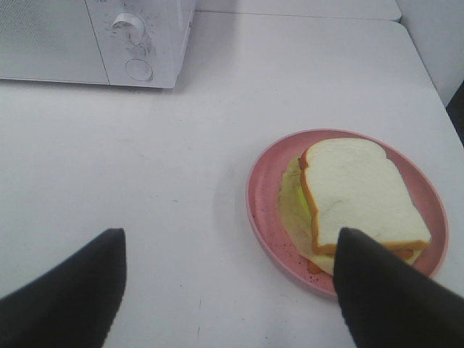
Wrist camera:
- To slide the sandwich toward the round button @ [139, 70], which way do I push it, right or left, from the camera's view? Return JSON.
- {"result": "left"}
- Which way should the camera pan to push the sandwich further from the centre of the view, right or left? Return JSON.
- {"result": "left"}
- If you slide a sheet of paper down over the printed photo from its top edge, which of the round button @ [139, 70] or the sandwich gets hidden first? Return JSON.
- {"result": "the round button"}
